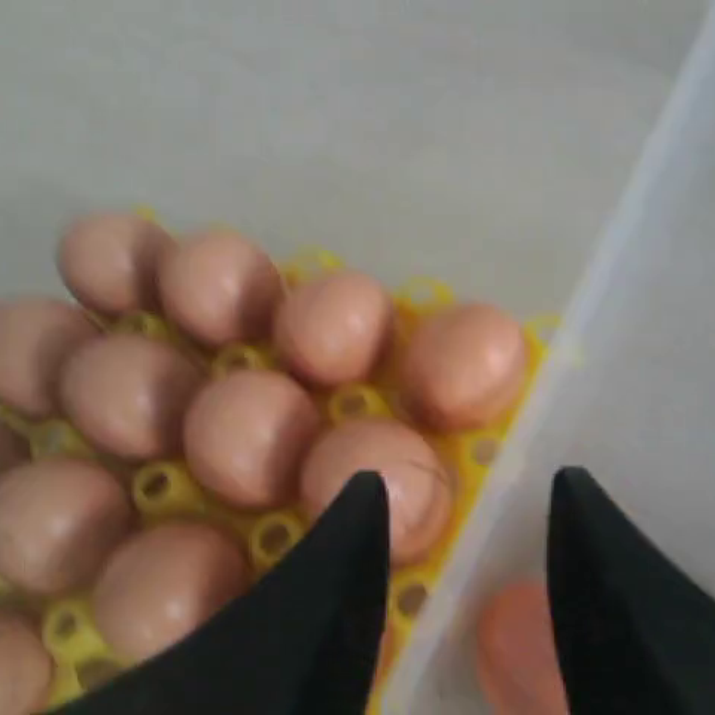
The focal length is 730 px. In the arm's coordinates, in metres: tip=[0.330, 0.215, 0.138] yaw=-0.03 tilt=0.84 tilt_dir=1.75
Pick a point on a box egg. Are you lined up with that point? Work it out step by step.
Box egg: at (516, 656)
Where the gripper would land if it went straight down: (539, 595)
Offset right in the picture ≈ -0.007 m
Offset up in the picture ≈ -0.016 m
Picture right, in the arm's axes = (cos(yaw), sin(yaw)) = (cos(-0.03), sin(-0.03)) = (1.000, -0.030)
Picture up, in the arm's axes = (-sin(yaw), cos(yaw)) = (0.030, 1.000)
Move = offset right · picture right + offset up · picture up = -0.007 · (1.000, -0.030) + (-0.016) · (0.030, 1.000) = (-0.007, -0.016) m
New position = tip + move = (0.330, 0.215) + (-0.007, -0.016) = (0.323, 0.199) m
Length of the move = √((-0.007)² + (-0.016)²) = 0.017 m
Lined up (within 0.02 m)? 0.017 < 0.02, so yes
